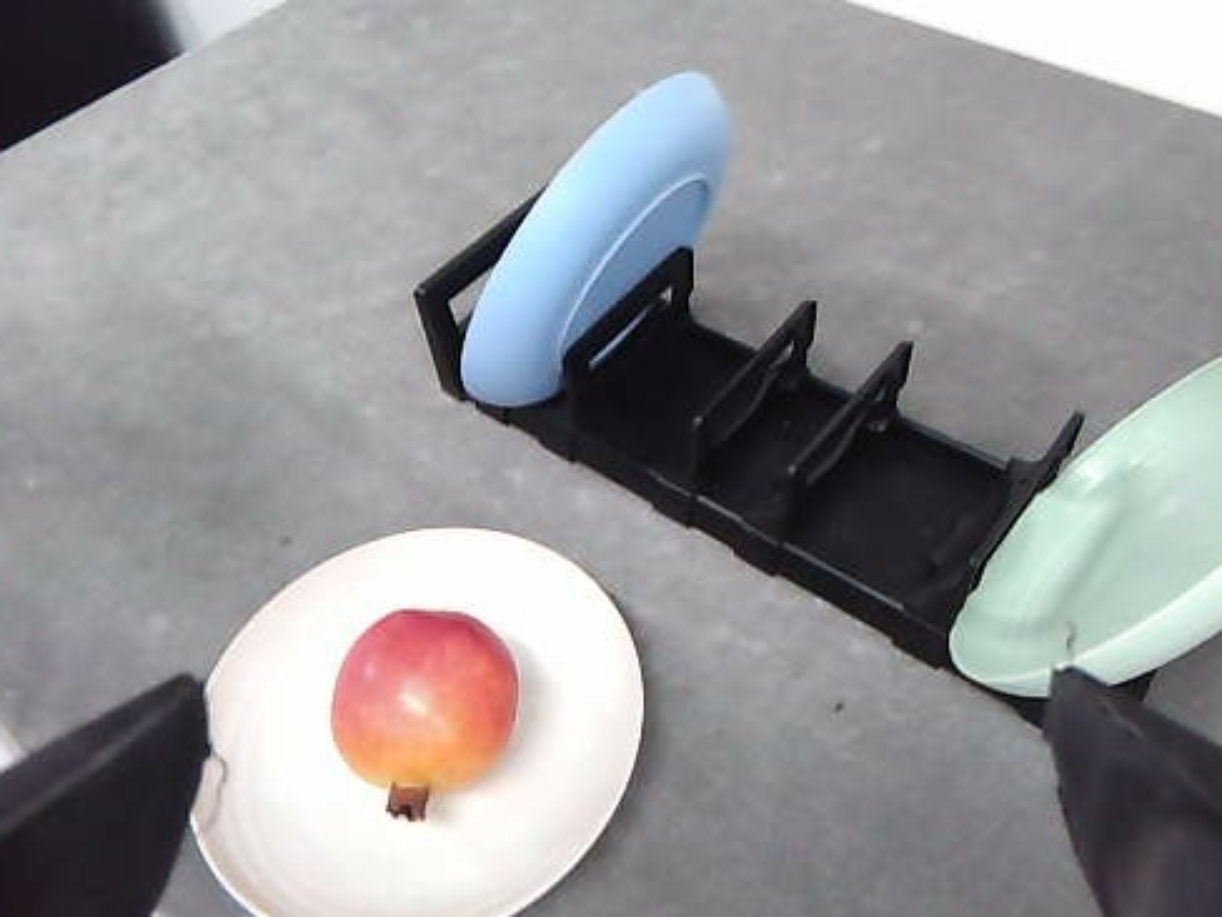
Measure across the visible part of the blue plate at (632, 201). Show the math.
True size ≈ 18.2 cm
Opposite edges: (464, 381), (722, 104)
Apparent size = √((722 − 464)² + (381 − 104)²) = 379 px
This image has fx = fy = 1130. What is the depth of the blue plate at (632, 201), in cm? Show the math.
Distance = focal length × true size ÷ apparent size = 1130 × 18.2 ÷ 379 = 54.3 cm
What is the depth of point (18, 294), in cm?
74.9
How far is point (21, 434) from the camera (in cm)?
66.6
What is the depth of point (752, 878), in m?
0.464
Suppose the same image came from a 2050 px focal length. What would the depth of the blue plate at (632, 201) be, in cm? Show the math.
Distance = focal length × true size ÷ apparent size = 2050 × 18.2 ÷ 379 = 98.4 cm
